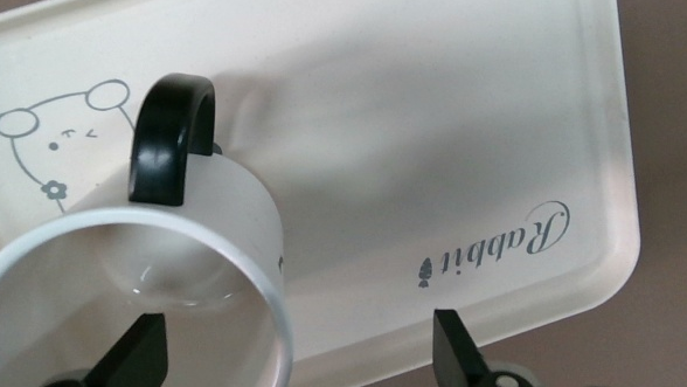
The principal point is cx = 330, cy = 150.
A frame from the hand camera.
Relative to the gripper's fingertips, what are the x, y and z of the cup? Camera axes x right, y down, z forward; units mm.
[-89, -9, -3]

